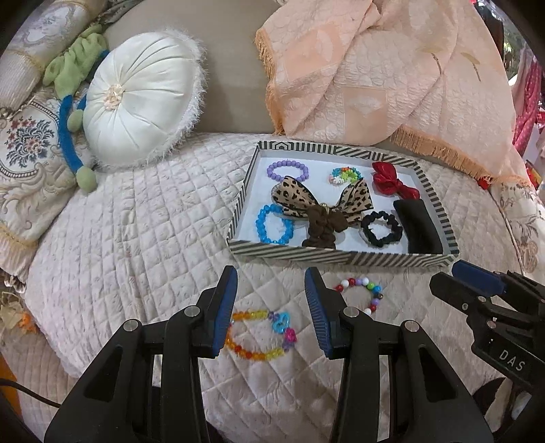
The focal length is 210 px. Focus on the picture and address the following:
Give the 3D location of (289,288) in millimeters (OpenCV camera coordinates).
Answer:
(22, 75, 235)

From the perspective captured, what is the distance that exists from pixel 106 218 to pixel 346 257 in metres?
0.416

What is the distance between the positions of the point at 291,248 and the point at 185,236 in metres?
0.158

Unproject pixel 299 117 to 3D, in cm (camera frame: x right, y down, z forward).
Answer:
(6.7, -23.4, 42.1)

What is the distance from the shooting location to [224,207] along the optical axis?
1.065 feet

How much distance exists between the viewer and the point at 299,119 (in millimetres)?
424

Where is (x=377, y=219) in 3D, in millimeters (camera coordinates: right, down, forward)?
(165, -6, 294)

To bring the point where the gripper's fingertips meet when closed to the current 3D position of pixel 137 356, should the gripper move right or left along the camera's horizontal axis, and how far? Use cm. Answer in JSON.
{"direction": "left", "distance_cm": 4.6}

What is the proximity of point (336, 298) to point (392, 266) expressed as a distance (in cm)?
20.9

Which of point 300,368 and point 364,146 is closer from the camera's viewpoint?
point 300,368

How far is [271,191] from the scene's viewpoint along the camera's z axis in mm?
335

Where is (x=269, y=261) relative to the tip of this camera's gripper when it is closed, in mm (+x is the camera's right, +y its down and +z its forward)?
(0, 12, 129)

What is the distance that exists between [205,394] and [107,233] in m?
0.306

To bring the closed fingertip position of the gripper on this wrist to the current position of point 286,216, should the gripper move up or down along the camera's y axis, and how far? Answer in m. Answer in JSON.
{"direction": "up", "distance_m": 0.045}

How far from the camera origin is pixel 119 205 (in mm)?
336

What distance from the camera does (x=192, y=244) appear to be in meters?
0.280

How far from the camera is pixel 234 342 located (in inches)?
7.45

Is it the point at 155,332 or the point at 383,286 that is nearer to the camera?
the point at 155,332

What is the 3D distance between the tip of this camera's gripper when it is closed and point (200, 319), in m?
0.064

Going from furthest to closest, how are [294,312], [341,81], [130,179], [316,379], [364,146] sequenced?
[364,146] > [130,179] > [341,81] > [294,312] > [316,379]

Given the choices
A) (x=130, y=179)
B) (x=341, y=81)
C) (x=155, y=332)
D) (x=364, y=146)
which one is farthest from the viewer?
(x=364, y=146)

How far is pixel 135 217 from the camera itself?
0.314 metres

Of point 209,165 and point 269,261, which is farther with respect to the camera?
point 209,165

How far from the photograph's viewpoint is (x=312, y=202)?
279 mm

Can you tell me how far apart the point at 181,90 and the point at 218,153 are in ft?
0.554

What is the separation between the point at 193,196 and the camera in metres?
0.344

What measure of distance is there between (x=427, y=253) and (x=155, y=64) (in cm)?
60.1
